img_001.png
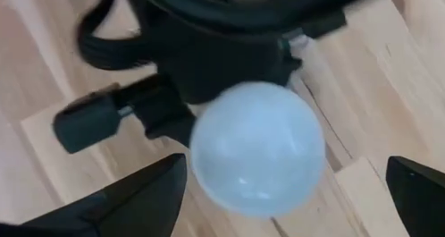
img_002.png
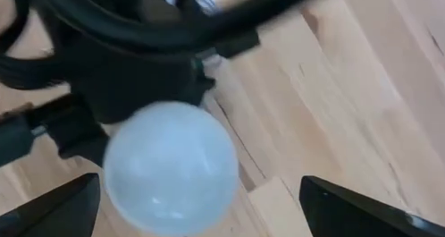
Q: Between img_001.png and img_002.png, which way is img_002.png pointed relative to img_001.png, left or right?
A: Right
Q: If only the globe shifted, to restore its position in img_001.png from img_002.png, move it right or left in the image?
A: Right
